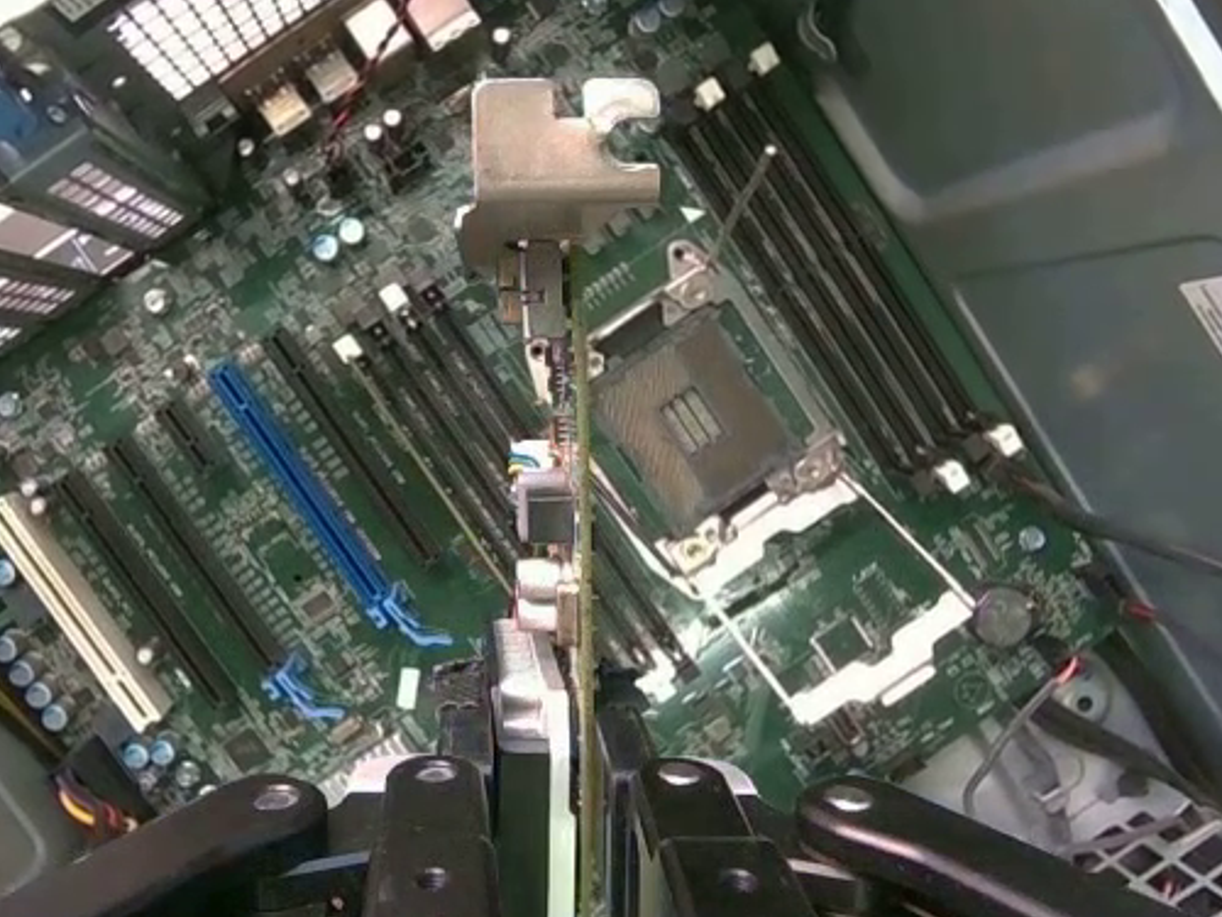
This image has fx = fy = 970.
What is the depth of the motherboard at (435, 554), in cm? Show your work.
Real size: about 30.5 cm
Edge pixels: (140, 777), (884, 216)
Size in pixels = sqrt((884 - 140)^2 + (777 - 216)^2) = 932 px
Depth = focal length * real size / size in pixels = 970 * 30.5 / 932 = 31.7 cm
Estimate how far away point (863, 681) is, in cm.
27.1
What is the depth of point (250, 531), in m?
0.313
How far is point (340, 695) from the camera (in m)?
0.316
